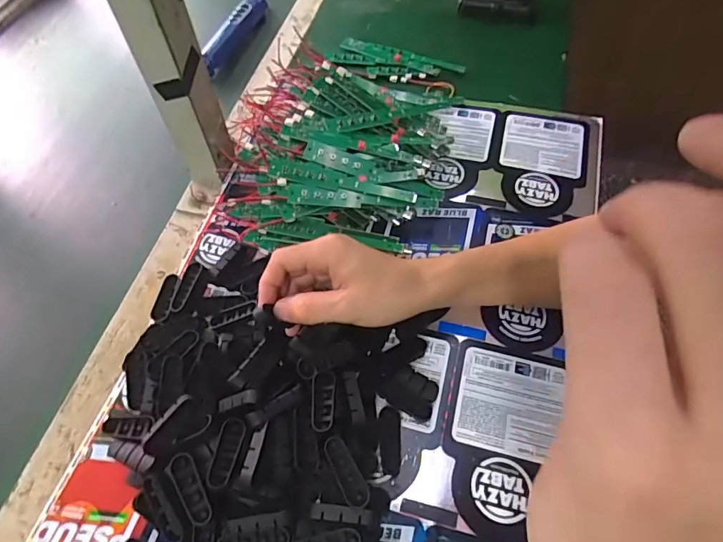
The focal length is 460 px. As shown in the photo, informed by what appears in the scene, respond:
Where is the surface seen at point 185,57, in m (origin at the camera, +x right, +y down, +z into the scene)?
(-0.148, -0.180, 0.393)

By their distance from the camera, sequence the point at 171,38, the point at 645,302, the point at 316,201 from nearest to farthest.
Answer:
the point at 645,302 → the point at 171,38 → the point at 316,201

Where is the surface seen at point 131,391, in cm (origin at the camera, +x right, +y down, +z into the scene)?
(-18.5, 9.7, 37.0)

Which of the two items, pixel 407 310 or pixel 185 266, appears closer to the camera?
pixel 407 310

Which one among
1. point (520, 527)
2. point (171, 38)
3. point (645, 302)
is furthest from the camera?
point (171, 38)

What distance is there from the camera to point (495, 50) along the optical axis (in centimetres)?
72.1

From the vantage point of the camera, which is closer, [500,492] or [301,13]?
[500,492]

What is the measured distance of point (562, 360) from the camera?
38.3cm

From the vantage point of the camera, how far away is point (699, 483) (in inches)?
3.43

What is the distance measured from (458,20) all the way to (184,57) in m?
0.460

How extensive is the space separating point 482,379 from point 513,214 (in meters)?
0.176

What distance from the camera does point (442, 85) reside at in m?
0.587

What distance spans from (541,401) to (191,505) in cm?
26.9

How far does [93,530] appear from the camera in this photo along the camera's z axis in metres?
0.324

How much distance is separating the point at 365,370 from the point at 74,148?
449 mm

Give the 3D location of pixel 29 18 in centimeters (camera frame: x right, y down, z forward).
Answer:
(-51.1, -38.8, 71.6)

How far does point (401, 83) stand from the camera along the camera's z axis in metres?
0.588

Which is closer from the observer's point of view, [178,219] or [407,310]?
[407,310]

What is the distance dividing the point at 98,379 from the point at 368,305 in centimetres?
25.1

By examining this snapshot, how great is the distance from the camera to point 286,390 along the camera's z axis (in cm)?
34.7

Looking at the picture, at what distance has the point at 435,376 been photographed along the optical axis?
1.243ft

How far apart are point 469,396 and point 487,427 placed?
0.026m

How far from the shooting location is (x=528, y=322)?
0.403 m
